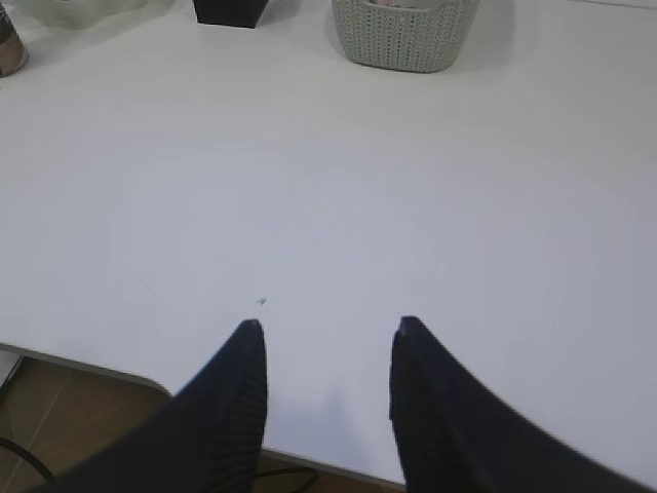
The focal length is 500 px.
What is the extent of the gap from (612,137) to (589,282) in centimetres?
17.5

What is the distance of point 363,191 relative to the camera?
1.438 feet

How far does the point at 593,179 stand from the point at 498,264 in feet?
0.439

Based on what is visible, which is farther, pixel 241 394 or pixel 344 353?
pixel 344 353

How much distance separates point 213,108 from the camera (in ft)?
1.684

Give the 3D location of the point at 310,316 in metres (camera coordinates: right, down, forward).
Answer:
(-0.014, 0.065, 0.364)

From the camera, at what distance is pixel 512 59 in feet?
1.827

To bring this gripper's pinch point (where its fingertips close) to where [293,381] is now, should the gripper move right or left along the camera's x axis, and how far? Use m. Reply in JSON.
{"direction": "left", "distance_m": 0.024}

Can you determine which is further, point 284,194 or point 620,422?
point 284,194

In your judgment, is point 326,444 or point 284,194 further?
point 284,194

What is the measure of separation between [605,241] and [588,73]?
0.751 ft

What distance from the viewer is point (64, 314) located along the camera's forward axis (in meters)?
0.369

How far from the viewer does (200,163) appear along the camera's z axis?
0.464 metres

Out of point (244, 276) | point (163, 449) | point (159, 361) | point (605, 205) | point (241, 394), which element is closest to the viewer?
point (163, 449)

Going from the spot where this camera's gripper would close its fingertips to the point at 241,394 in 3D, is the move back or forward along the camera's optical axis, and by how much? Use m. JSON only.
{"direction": "back", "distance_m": 0.030}

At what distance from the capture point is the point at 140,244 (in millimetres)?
407

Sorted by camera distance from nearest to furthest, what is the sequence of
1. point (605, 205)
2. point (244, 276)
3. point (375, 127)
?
1. point (244, 276)
2. point (605, 205)
3. point (375, 127)

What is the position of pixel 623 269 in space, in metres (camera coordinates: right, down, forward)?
(0.221, 0.033, 0.383)

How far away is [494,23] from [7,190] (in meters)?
0.545

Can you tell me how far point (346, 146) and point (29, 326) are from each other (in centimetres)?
29.5

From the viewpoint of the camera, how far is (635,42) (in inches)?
22.49

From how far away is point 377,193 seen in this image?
17.21 inches

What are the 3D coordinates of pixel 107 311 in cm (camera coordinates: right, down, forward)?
(-16.3, 6.2, 37.0)

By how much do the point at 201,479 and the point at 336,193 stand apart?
1.244ft

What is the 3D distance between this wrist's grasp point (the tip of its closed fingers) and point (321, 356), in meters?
0.233

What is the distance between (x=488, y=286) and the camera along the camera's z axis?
0.377 metres

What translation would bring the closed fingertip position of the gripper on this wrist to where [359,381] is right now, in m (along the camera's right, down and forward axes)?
(0.021, 0.077, 0.213)
